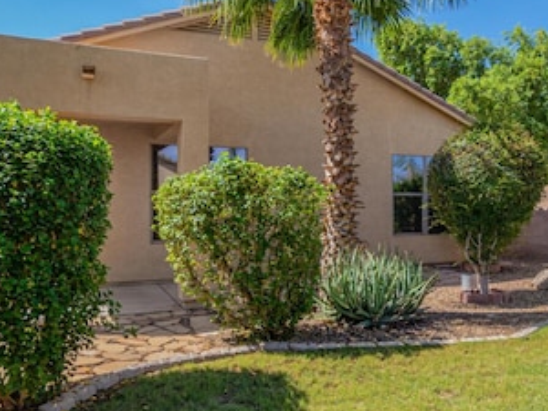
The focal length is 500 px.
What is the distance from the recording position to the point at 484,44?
2561 cm

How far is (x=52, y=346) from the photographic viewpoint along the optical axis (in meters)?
4.38

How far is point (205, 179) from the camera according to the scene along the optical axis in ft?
20.4

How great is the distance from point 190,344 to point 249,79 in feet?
25.2

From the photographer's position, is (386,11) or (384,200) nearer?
(386,11)

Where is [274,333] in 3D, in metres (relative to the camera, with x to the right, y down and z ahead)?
(0.05, 1.62, 6.46)

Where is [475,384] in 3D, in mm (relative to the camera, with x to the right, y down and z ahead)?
(2001, 1756, 4772)

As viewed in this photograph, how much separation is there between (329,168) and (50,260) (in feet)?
16.1

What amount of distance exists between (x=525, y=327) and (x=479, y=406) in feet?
10.8

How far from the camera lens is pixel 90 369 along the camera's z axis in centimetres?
573

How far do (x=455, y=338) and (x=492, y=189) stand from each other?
3616 millimetres

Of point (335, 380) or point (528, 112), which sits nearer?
point (335, 380)

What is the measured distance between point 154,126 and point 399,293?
6.76 meters

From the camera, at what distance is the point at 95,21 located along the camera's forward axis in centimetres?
1164

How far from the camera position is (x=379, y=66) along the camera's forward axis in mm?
13702

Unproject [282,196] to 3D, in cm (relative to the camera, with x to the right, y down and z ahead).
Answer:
(13, -12, 615)

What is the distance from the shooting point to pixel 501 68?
23.2 metres

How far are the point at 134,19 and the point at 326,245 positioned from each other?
7157 millimetres

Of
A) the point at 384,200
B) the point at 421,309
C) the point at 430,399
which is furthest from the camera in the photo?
the point at 384,200

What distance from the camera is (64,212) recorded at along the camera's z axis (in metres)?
4.37

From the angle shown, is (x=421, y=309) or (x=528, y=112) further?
(x=528, y=112)

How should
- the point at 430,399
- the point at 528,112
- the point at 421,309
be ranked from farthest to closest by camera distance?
the point at 528,112, the point at 421,309, the point at 430,399

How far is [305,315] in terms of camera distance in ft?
21.4
